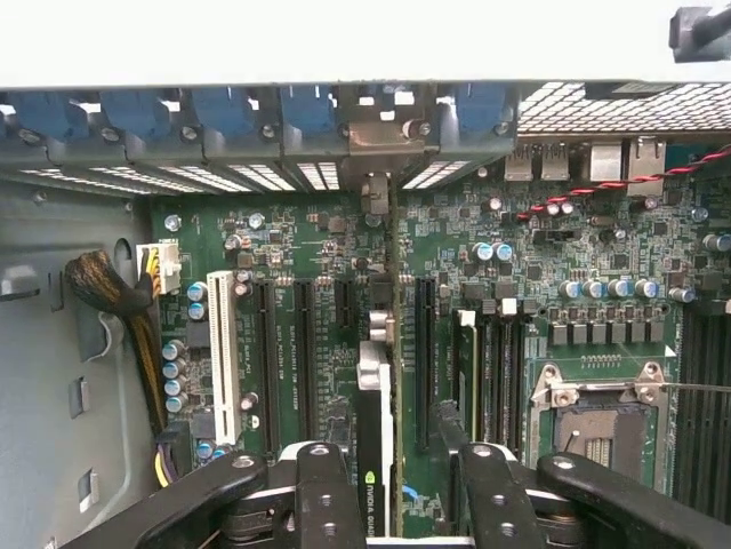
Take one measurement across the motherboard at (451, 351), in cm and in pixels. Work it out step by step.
Real size ~ 27.2 cm
Endpoints: (166, 377), (682, 331)
Size in pixels = sqrt((682 - 166)**2 + (377 - 331)**2) = 518 px
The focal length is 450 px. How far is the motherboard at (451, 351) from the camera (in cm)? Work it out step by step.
Distance = focal length * real size / size in pixels = 450 * 27.2 / 518 = 23.6 cm
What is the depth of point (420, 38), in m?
0.076
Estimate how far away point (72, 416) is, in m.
0.169
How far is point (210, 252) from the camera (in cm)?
22.7
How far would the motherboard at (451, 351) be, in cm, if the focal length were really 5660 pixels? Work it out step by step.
Distance = focal length * real size / size in pixels = 5660 * 27.2 / 518 = 297.2 cm
